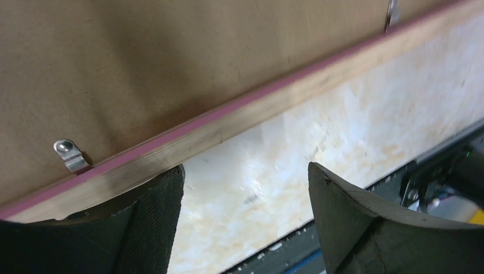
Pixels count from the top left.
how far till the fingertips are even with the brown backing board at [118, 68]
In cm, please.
1.2
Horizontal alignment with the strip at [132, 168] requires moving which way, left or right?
left
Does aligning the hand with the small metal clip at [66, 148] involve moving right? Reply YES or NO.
NO
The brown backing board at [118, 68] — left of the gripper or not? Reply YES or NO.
YES
